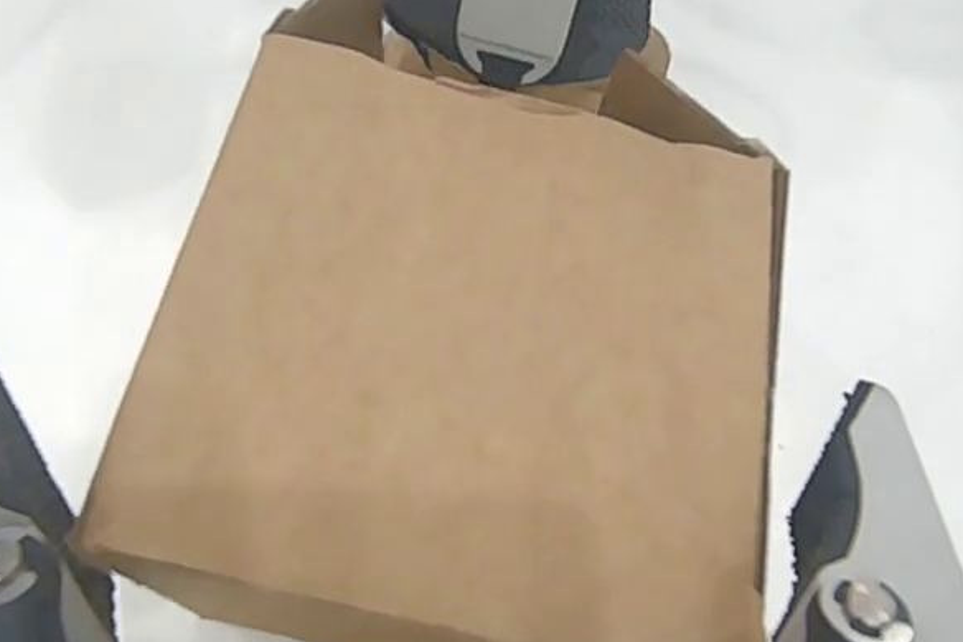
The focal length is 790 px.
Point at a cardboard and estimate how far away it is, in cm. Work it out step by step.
Pixel: (457, 372)
Opposite edges: (185, 242), (765, 464)
Size in the image = √((765 - 185)² + (464 - 242)²) = 621 px
Actual size ≈ 8.4 cm
Distance from the camera = focal length × actual size / size in the image = 790 × 8.4 / 621 = 10.7 cm
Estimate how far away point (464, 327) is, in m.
0.106
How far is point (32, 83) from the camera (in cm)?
21.0
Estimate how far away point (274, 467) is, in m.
0.095
